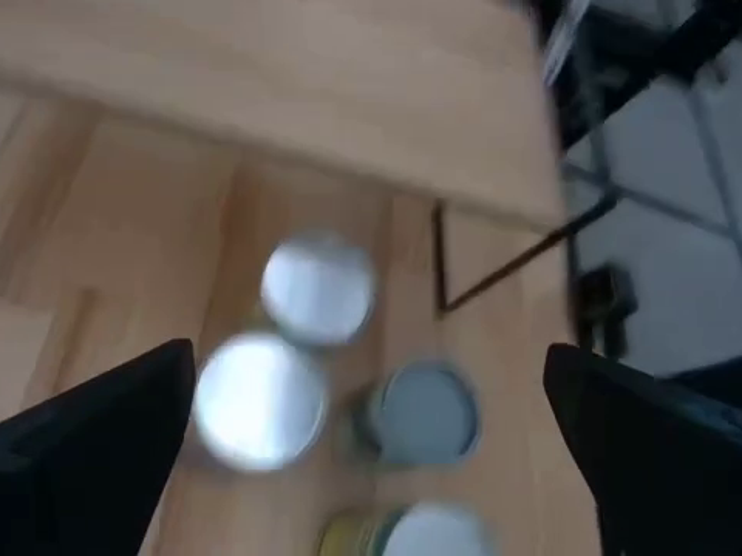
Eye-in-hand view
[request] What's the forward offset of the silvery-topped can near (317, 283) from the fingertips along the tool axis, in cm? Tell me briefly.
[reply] 16.9 centimeters from the fingertips.
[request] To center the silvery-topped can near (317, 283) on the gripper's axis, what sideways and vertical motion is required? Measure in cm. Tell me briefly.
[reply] Go 2.1 centimeters to the left and 4.1 centimeters down.
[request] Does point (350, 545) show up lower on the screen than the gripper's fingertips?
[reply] Yes.
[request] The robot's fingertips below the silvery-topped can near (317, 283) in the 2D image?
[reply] Yes.
